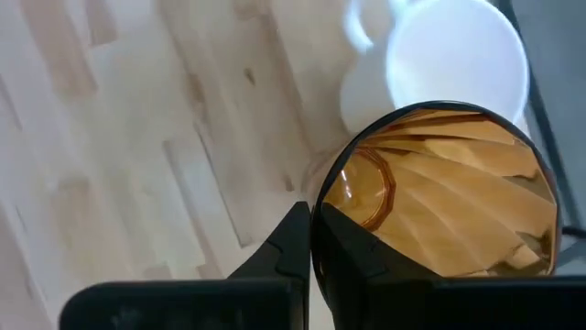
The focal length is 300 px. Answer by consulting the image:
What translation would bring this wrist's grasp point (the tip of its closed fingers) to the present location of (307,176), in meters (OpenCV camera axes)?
(0.009, -0.006, 0.275)

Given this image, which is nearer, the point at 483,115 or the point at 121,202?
the point at 483,115

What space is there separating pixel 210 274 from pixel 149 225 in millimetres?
93

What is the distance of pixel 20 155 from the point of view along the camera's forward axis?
326 millimetres

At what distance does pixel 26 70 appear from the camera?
32.9 cm

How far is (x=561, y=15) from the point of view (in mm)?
1458

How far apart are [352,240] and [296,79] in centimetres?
33.5

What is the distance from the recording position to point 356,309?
67 millimetres

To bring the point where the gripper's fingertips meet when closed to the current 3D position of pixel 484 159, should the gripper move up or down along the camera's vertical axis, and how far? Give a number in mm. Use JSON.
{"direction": "up", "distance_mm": 22}

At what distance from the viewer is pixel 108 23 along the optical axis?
0.345 metres

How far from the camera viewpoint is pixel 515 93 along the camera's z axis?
174 mm

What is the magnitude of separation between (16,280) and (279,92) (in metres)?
0.365

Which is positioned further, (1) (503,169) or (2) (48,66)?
(2) (48,66)

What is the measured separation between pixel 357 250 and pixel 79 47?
1.333 feet

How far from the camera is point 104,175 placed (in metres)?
0.341

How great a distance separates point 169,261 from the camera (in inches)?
13.86

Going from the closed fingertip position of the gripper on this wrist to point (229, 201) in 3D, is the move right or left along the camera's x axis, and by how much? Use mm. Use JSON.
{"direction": "left", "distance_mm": 88}

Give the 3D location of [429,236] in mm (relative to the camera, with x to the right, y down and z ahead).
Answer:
(66, 34, 142)

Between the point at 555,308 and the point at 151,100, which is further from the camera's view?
the point at 151,100

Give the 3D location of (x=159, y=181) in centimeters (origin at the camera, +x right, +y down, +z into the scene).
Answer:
(-15.7, 1.8, 35.2)

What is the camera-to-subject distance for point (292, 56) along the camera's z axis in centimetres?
38.4

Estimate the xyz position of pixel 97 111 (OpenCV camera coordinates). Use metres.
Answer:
(-0.225, -0.064, 0.341)

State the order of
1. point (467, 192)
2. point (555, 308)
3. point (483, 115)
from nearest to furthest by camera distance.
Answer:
point (555, 308)
point (483, 115)
point (467, 192)

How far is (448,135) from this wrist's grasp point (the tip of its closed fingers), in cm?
7.1

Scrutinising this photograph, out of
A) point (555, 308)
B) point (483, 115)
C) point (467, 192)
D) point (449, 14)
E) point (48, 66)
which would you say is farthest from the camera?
point (48, 66)

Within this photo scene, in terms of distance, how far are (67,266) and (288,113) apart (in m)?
0.312

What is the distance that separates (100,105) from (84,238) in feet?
0.504
